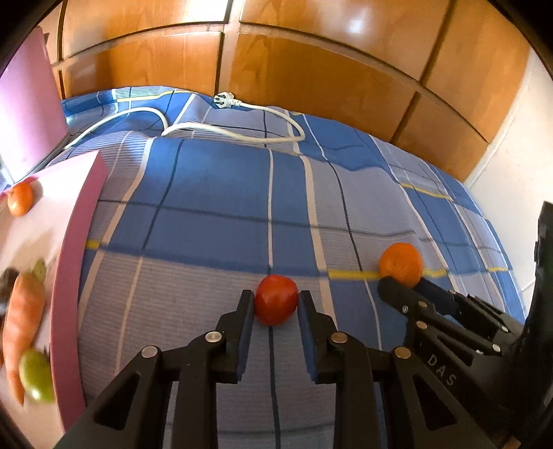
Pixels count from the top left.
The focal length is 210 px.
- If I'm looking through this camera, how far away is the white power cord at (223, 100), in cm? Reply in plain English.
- Approximately 30.0 cm.
